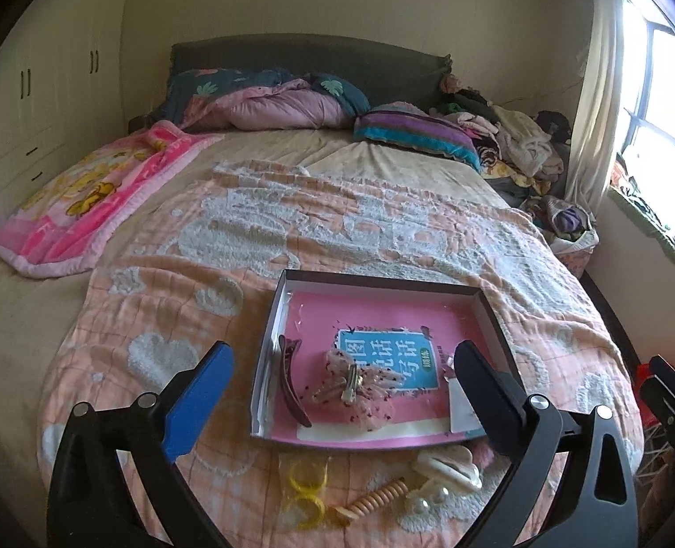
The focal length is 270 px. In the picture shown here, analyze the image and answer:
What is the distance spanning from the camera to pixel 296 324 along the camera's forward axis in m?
0.34

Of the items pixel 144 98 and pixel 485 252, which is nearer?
pixel 485 252

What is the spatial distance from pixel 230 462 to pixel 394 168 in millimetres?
912

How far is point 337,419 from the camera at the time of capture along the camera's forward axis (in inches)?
9.67

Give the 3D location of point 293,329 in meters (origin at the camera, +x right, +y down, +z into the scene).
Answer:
(-0.055, 0.069, 0.335)

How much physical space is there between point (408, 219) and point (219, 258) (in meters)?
0.41

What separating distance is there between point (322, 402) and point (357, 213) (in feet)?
1.39

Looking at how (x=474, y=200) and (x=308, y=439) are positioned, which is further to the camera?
(x=474, y=200)

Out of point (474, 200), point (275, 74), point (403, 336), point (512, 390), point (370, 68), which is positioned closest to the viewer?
point (512, 390)

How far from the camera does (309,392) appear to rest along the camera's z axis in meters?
0.25

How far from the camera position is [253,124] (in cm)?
107.3

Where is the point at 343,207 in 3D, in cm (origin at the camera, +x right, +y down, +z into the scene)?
(1.4, -14.2, 57.4)

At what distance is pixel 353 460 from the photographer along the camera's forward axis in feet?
0.73

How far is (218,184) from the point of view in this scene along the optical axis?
0.62 metres

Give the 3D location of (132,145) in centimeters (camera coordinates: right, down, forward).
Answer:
(-98.7, -61.2, 92.0)

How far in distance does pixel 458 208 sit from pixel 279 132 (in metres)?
0.88

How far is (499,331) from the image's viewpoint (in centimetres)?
32.6

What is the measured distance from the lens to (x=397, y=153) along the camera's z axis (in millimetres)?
1042

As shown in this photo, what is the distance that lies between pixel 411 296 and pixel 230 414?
0.948ft

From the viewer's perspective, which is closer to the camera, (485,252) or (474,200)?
(485,252)

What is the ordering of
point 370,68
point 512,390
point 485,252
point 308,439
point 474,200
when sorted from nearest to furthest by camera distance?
1. point 512,390
2. point 308,439
3. point 485,252
4. point 474,200
5. point 370,68

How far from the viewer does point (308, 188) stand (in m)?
0.63

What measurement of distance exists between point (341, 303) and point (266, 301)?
104mm
